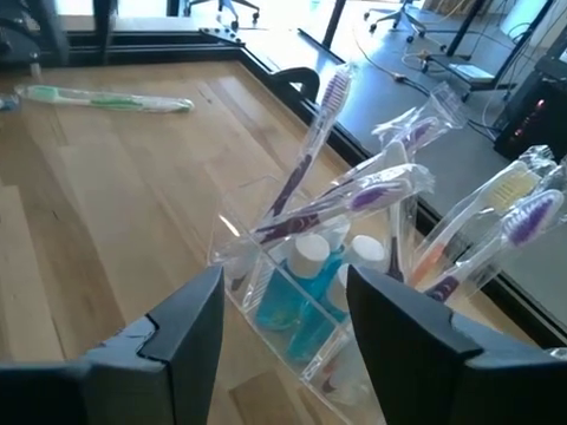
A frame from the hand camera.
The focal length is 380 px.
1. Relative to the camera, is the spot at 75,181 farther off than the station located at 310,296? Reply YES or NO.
YES
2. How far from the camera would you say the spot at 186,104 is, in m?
0.487 metres
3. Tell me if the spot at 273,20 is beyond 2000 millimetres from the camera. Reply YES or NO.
YES
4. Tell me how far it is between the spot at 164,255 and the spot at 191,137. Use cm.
18.3 centimetres
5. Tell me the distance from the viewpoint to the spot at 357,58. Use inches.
127.4 inches
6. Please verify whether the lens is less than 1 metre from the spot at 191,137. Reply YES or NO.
YES
